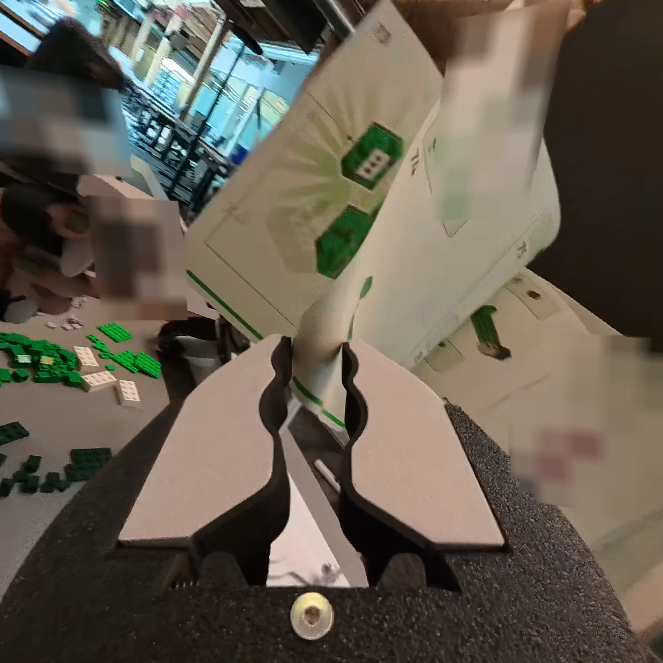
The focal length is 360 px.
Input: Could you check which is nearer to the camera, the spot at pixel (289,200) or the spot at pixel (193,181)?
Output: The spot at pixel (289,200).
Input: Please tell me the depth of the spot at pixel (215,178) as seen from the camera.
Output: 193.5 inches.
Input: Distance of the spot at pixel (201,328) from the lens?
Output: 19.3 inches.
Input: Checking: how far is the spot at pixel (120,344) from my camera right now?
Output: 18.2 inches.
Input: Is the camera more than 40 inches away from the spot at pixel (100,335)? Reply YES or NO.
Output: NO.
